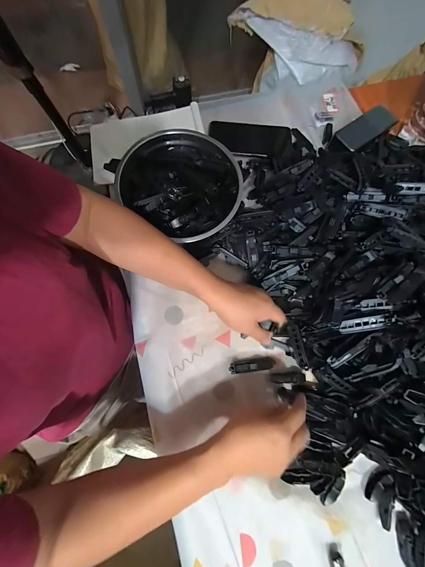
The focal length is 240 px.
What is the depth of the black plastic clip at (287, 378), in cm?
37.3
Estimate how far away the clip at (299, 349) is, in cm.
37.4
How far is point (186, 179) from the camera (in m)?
0.374
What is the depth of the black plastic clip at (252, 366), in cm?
37.6
